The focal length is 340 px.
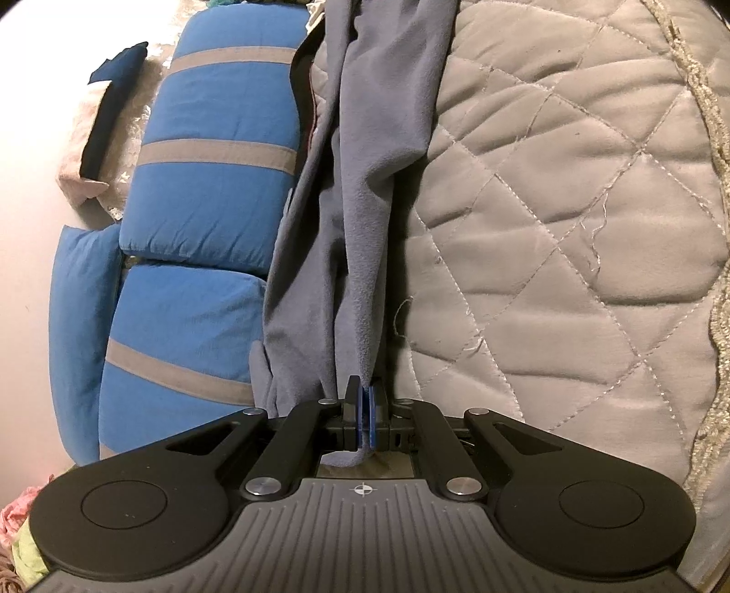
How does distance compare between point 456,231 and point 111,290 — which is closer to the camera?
point 456,231

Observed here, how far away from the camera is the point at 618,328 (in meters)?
0.07

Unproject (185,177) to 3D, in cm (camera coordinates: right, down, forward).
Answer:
(-30.4, -22.4, 50.0)

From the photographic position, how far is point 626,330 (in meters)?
0.06

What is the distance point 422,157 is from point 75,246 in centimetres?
83.4

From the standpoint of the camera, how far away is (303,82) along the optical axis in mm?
465

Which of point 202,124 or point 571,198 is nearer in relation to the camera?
point 571,198

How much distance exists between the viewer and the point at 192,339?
20.07 inches

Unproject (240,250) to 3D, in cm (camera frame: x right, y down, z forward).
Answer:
(-20.1, -9.5, 53.3)

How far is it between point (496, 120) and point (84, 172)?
2.583 feet

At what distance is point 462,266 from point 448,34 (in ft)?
0.46

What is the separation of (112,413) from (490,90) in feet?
2.34

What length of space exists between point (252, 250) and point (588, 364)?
534mm

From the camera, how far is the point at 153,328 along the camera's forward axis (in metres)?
0.51

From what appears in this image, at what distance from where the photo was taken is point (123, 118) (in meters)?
0.55

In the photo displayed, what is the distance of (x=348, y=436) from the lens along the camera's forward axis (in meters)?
0.10

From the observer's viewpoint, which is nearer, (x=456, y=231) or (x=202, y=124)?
(x=456, y=231)

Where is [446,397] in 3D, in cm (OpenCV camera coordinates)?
(3.1, 3.3, 11.8)

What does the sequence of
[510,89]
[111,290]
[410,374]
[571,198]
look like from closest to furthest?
[571,198]
[510,89]
[410,374]
[111,290]

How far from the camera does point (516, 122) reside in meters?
0.10

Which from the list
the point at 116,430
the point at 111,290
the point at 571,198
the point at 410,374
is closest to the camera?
the point at 571,198

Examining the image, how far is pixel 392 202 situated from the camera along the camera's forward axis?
0.18m

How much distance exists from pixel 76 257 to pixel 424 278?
800 millimetres
